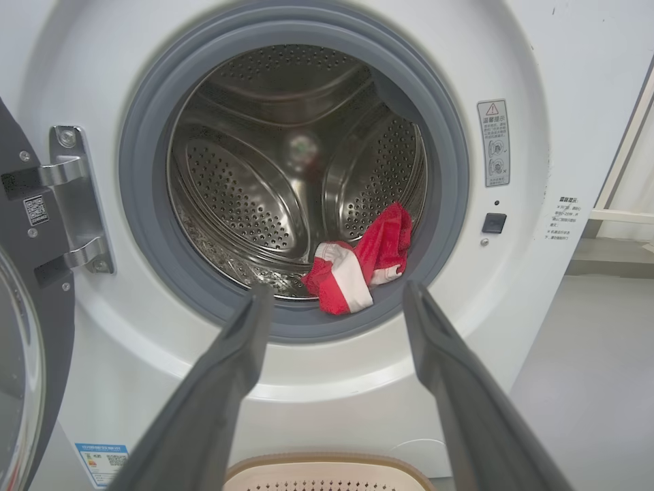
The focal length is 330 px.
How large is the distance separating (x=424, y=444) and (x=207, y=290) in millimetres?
400

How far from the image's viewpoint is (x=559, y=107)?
0.974 ft

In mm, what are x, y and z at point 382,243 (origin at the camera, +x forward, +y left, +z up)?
(441, -74, 2)

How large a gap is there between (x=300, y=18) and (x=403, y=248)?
277 millimetres

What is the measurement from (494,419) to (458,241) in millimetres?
336

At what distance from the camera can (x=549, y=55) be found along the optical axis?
0.278m

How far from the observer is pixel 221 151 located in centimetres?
68.1

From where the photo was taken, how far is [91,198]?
0.318 meters

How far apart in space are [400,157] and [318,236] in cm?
23.9

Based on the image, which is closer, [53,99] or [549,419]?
[53,99]

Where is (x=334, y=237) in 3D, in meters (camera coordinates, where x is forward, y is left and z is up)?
(0.721, -0.016, 0.015)

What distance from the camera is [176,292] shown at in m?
0.370

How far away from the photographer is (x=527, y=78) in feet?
0.959

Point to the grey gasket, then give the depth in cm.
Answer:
[317,326], 40.6 cm

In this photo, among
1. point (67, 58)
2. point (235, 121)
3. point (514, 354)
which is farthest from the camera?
point (235, 121)

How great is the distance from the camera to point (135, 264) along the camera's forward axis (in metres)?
0.355

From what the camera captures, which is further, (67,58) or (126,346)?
(126,346)

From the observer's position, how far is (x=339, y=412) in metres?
0.444
